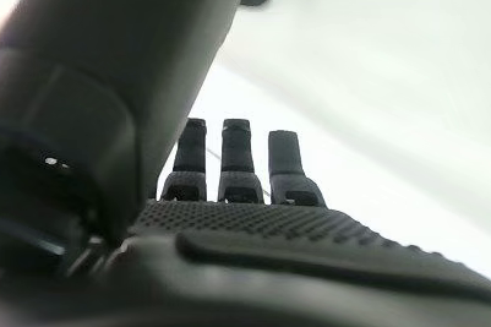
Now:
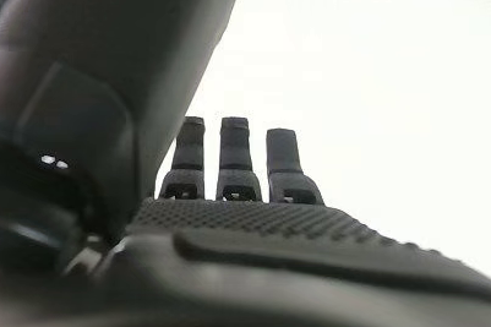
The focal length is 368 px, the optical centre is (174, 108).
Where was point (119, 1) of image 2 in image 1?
on the gripper
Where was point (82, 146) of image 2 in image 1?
on the gripper
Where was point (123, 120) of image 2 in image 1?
on the gripper
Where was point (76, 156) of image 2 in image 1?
on the gripper
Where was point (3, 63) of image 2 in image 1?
on the gripper
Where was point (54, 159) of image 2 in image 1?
on the gripper
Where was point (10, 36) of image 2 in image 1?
on the gripper
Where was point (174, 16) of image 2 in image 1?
on the gripper
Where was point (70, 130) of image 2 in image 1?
on the gripper
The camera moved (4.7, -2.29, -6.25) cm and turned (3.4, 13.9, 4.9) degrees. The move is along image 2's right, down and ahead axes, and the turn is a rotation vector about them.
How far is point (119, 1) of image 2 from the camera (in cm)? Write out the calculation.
Same point in image 1: it moves with the camera, so can't triangulate
Estimated depth ≈ 6.0 cm
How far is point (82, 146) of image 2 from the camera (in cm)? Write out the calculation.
Same point in image 1: it moves with the camera, so can't triangulate
Estimated depth ≈ 5.2 cm
